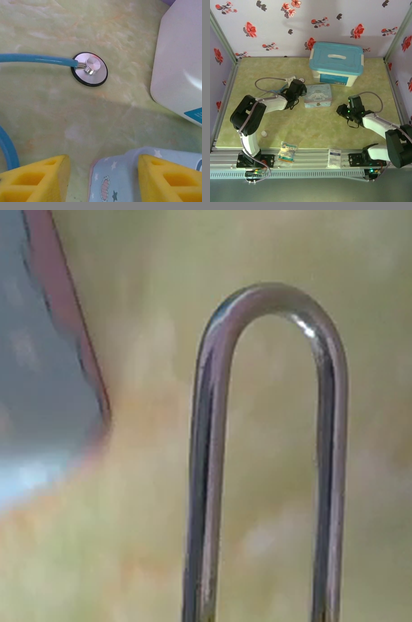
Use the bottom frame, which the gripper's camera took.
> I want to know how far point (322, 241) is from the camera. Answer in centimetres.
12.2 centimetres.
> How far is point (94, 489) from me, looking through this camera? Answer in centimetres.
15.8 centimetres.
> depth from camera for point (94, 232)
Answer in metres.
0.157 metres.
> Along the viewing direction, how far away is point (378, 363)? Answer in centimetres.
11.6 centimetres.
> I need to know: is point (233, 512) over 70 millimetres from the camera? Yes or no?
Yes.
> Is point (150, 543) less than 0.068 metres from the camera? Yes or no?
No.
